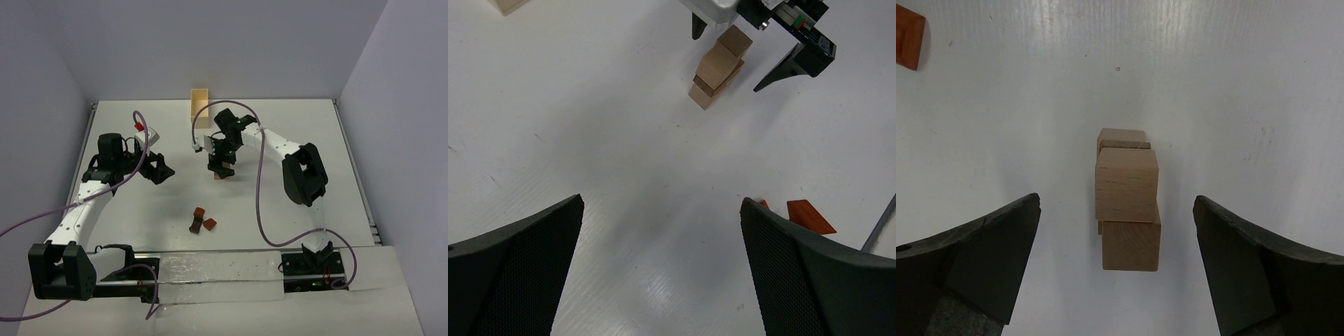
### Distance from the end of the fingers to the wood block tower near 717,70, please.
That's about 18.5cm.

